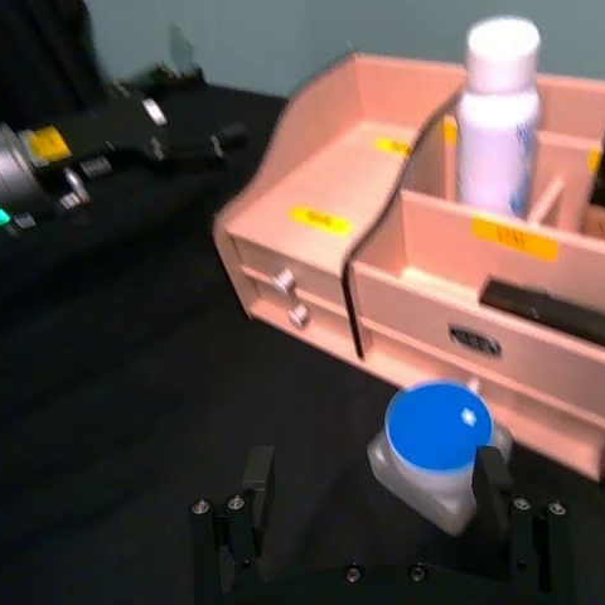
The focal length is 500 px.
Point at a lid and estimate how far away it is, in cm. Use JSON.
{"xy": [502, 43], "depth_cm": 24.0}
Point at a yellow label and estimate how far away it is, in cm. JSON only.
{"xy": [527, 242], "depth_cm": 27.5}
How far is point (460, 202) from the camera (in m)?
0.31
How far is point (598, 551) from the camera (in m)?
0.25
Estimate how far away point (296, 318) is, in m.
0.36
